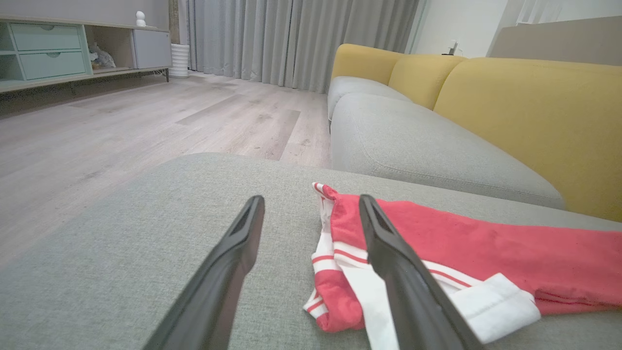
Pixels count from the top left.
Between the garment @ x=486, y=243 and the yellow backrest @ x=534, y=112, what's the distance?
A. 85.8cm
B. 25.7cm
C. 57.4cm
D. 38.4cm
A
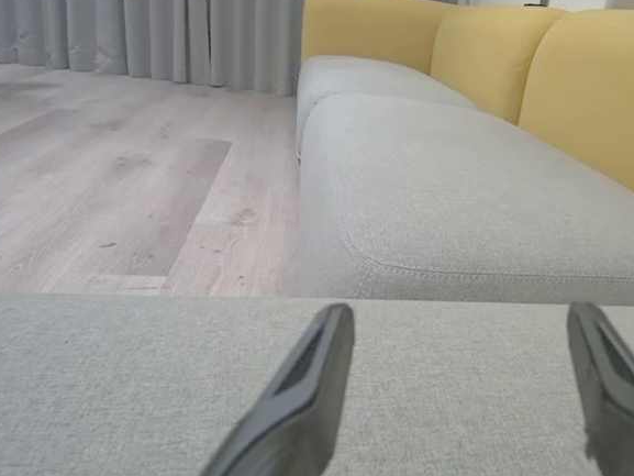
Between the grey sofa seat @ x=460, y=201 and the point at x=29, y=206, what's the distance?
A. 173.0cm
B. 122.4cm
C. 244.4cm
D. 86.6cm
B
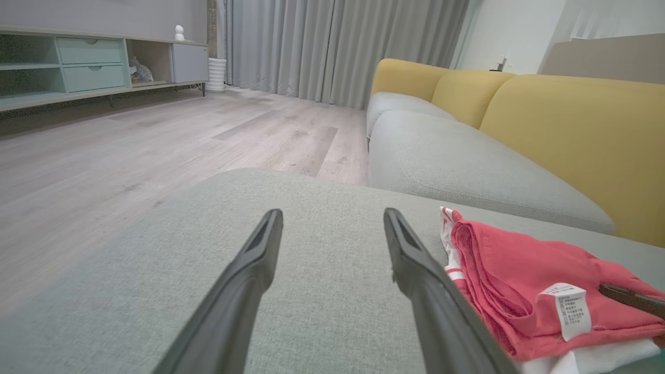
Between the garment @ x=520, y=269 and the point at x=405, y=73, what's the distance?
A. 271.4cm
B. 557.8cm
A
